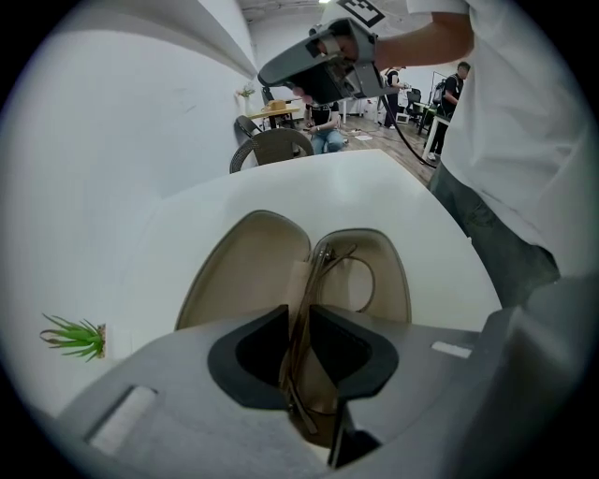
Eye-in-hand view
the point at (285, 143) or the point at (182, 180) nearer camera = the point at (182, 180)
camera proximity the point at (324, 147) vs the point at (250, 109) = the point at (250, 109)
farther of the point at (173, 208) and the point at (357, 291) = the point at (173, 208)
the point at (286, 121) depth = 289.0 centimeters
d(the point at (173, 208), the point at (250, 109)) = 153.8 centimeters
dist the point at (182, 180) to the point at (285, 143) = 73.8 centimeters
